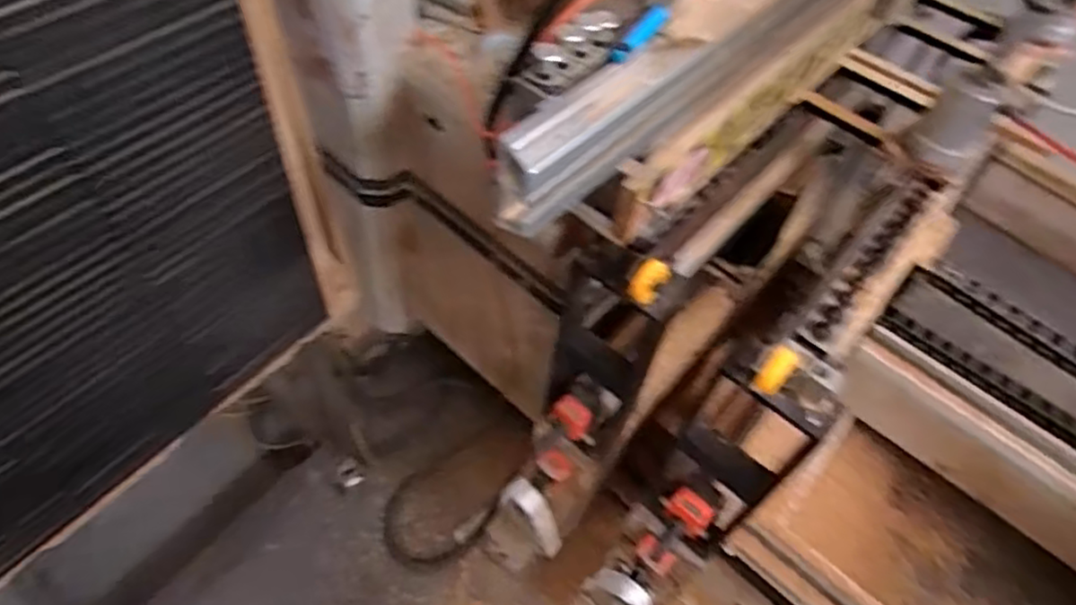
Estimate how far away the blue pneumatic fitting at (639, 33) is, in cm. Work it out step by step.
Edges: (668, 5), (611, 63)
Physical span ~ 6.4 cm
Apparent span = sqrt((668 - 611)**2 + (63 - 5)**2) = 81 px
Focal length ~ 660 px
Depth = focal length * physical span / apparent span = 660 * 6.4 / 81 = 52.1 cm
